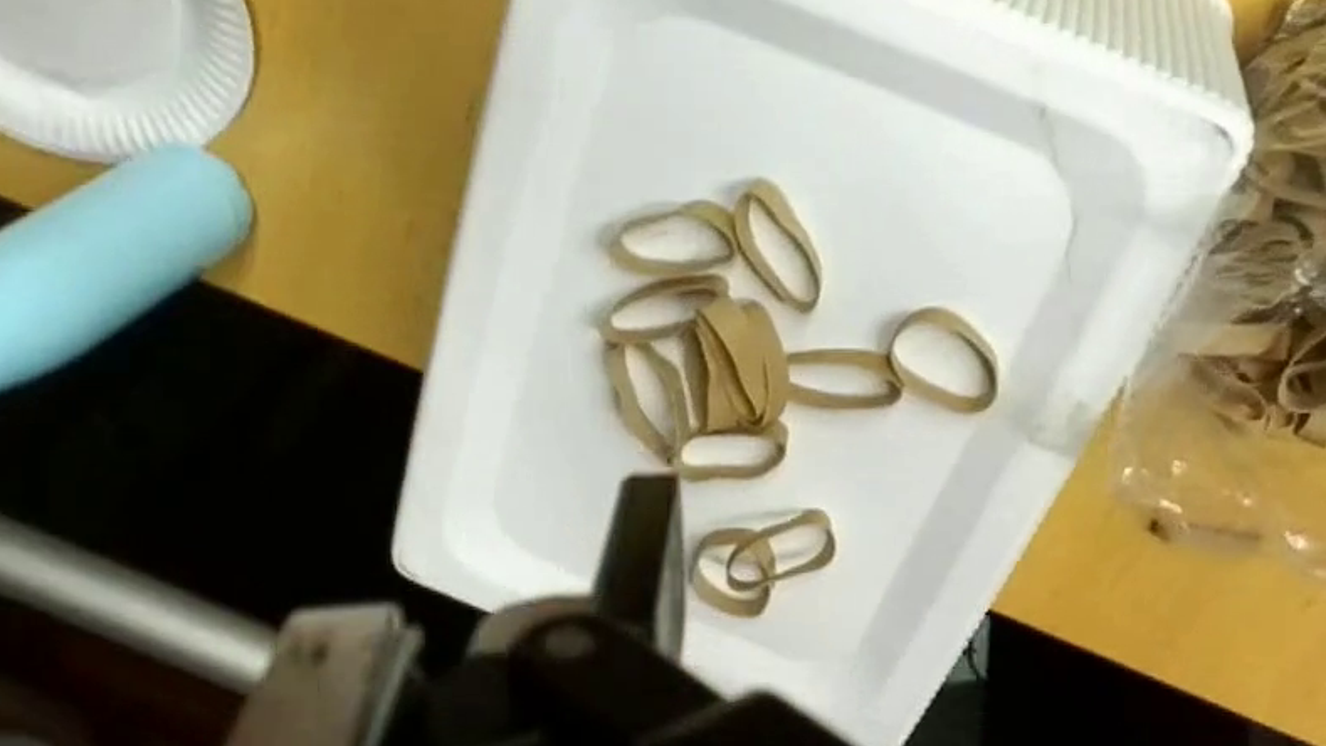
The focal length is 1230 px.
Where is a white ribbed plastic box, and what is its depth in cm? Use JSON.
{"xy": [886, 120], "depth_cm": 44.7}
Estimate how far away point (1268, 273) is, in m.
0.451
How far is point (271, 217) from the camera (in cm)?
69.6
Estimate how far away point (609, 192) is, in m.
0.481
